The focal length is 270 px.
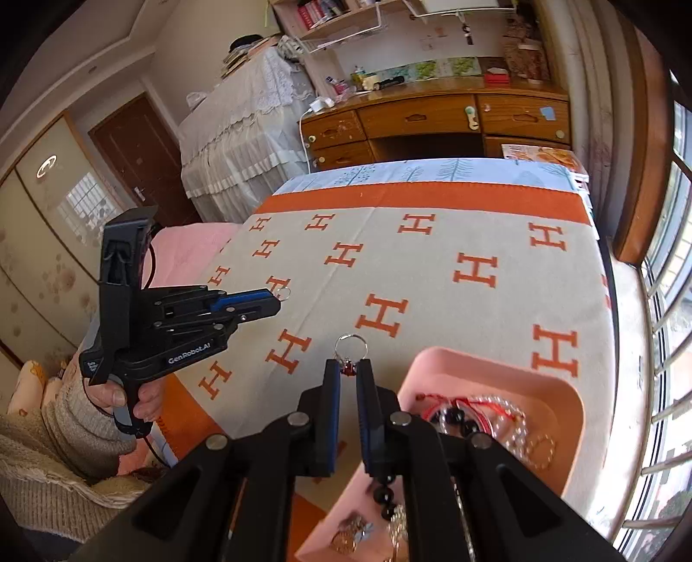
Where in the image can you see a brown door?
[138, 156]

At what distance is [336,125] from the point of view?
3.287ft

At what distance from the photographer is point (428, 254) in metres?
0.296

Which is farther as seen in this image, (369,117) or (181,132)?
(181,132)

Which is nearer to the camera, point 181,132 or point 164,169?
point 181,132

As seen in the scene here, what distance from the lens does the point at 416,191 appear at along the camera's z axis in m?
0.391

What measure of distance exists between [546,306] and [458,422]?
14.0 centimetres

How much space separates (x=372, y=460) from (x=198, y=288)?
226 mm

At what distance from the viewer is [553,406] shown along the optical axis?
0.452 ft

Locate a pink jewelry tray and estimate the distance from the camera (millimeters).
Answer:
(497, 371), 154 millimeters

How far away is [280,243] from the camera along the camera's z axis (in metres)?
0.443

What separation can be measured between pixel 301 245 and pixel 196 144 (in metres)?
2.015

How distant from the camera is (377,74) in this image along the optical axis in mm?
1086

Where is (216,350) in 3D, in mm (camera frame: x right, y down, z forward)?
(-92, 37, 168)

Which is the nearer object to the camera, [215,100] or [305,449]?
[305,449]

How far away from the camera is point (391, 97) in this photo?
0.789 metres

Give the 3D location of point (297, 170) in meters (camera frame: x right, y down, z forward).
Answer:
(-0.266, -0.687, 1.287)

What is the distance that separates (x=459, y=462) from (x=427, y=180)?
438mm

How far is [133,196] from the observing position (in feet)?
7.292
